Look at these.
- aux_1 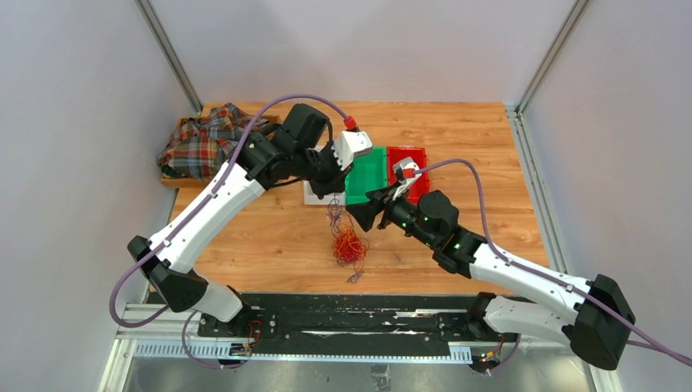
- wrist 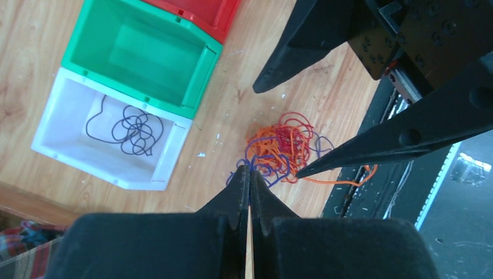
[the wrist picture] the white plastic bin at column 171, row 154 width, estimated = 5 in
